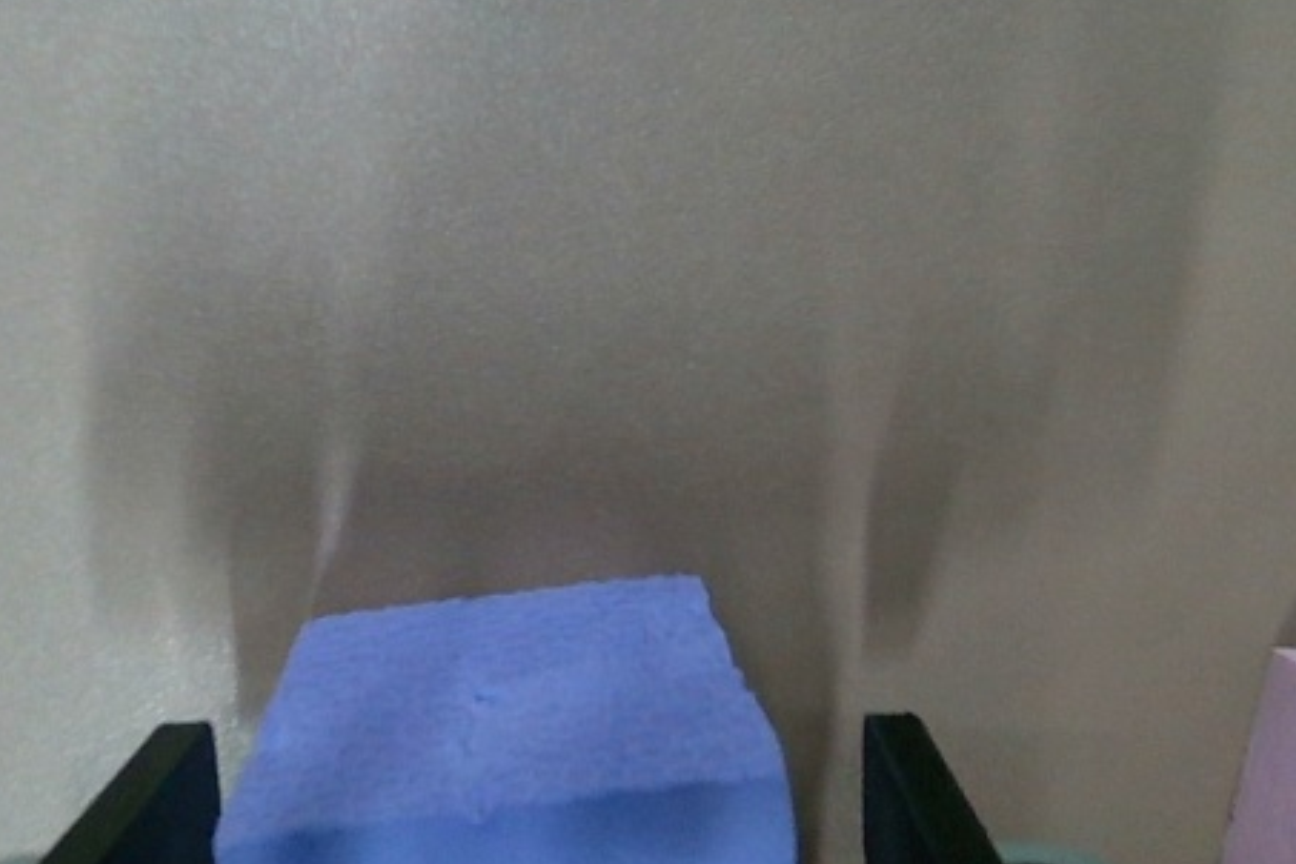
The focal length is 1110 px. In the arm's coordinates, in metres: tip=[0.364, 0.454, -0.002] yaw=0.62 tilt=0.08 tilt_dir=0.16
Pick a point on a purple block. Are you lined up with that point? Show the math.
Purple block: at (510, 802)
Where the gripper would land: (542, 722)
Gap right in the image ≈ -0.003 m
Gap up in the image ≈ 0.025 m (measured in the arm's xy plane; from this camera angle, the point appears below the landing spot)
Image right, in the arm's axes = (cos(yaw), sin(yaw)) = (cos(0.62), sin(0.62)) = (0.814, 0.581)
Image up, in the arm's axes = (-sin(yaw), cos(yaw)) = (-0.581, 0.814)
Move = gap right * image right + gap up * image up = -0.003 * (0.814, 0.581) + 0.025 * (-0.581, 0.814) = (-0.017, 0.019) m
Target = tip + move = (0.364, 0.454) + (-0.017, 0.019) = (0.347, 0.473) m
Length of the move = sqrt((-0.017)^2 + 0.019^2) = 0.025 m
Lined up (within 0.02 m)? 0.025 >= 0.02, so no
